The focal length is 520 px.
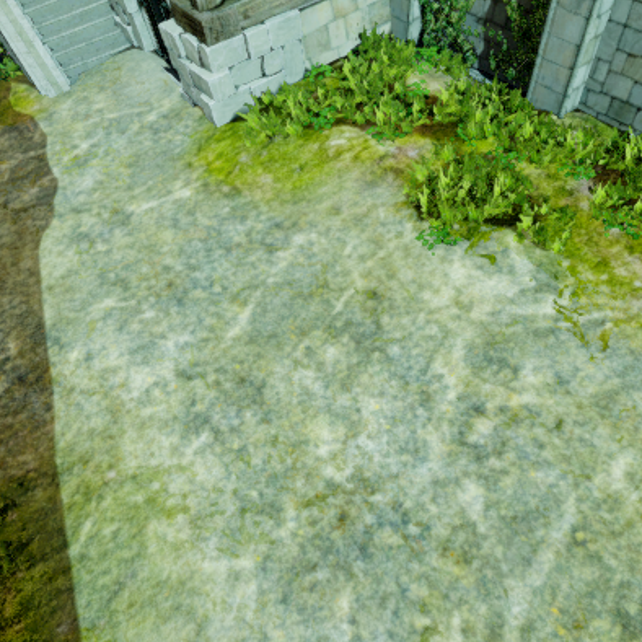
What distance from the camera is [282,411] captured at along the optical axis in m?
6.23

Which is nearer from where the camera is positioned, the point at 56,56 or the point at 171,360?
the point at 171,360

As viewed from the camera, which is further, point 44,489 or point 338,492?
point 44,489

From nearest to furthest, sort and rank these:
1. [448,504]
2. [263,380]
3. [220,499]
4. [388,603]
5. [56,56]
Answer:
[388,603]
[448,504]
[220,499]
[263,380]
[56,56]

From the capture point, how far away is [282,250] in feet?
25.7

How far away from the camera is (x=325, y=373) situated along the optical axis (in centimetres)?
647

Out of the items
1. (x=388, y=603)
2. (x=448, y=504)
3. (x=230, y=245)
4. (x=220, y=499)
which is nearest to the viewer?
(x=388, y=603)

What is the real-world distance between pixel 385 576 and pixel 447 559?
2.01ft

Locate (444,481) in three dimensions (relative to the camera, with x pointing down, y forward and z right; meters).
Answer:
(1.68, 5.44, 1.29)

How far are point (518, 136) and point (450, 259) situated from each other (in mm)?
2723

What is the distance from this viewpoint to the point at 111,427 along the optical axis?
6.40m

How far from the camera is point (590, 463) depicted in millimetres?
5145

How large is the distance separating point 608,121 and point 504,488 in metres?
6.38

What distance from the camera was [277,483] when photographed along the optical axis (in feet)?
18.8

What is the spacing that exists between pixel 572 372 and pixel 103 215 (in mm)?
7497

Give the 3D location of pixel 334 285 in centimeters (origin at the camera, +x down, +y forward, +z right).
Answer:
(-49, 730, 20)

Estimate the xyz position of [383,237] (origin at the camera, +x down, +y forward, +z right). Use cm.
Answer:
(-123, 759, 92)

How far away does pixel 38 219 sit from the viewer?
352 inches

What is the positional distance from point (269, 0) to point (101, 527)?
27.6 feet

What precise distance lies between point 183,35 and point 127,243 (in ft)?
12.6

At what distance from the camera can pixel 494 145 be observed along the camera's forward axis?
8.14m

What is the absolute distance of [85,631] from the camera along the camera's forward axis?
5088 mm

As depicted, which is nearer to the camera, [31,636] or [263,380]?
[31,636]
